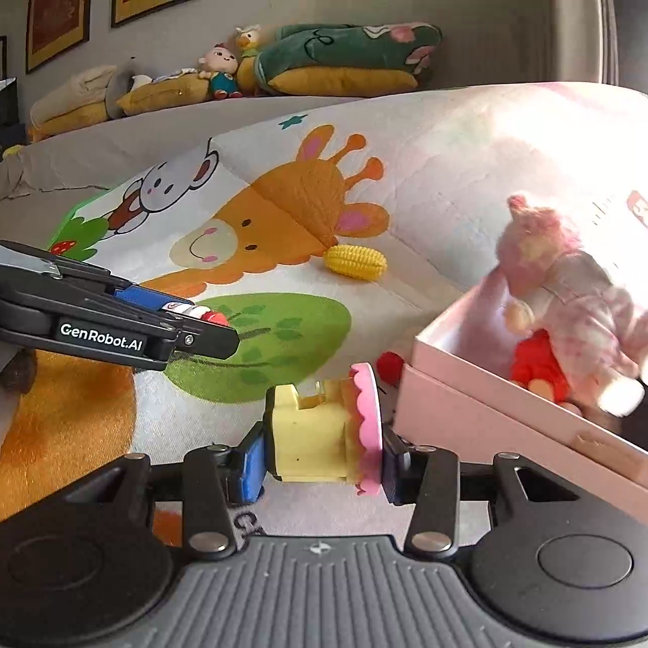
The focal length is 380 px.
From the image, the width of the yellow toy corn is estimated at 33 mm.
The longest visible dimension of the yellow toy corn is 64 mm.
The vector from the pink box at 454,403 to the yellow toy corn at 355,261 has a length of 218 mm.
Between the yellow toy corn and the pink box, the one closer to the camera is the pink box.
